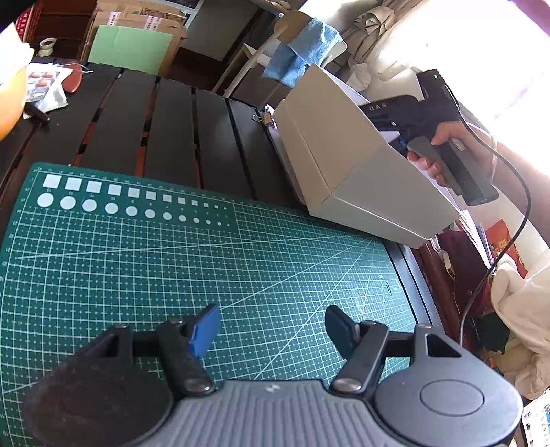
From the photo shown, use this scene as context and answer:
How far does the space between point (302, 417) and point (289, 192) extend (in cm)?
27.2

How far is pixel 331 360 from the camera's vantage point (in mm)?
194

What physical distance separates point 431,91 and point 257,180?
0.770 feet

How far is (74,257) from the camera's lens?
12.0 cm

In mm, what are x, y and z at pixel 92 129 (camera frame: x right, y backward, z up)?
(-168, -174, 112)

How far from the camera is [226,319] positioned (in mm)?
162

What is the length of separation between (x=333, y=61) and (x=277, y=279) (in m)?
1.627

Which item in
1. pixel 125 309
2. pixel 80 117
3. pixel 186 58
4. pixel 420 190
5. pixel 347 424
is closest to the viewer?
pixel 347 424

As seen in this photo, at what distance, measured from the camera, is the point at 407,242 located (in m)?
0.384

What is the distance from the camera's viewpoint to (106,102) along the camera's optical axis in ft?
0.652

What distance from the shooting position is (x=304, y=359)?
17.9 centimetres

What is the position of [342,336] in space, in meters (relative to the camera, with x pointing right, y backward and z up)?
(0.033, -0.117, -0.042)

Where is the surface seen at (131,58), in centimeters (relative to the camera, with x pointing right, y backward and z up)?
(-73.5, -88.8, 98.8)

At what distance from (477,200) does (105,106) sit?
41.8 centimetres

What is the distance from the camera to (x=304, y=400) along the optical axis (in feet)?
0.167

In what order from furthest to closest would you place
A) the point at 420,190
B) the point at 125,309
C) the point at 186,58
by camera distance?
the point at 186,58, the point at 420,190, the point at 125,309

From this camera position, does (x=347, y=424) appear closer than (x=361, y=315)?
Yes

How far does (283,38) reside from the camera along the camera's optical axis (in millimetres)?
768

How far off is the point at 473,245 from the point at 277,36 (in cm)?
101.6

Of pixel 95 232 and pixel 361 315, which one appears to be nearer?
pixel 95 232

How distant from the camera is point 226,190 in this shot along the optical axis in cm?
23.5

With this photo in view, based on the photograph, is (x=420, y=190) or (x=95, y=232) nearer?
(x=95, y=232)

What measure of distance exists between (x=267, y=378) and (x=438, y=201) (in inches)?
12.12
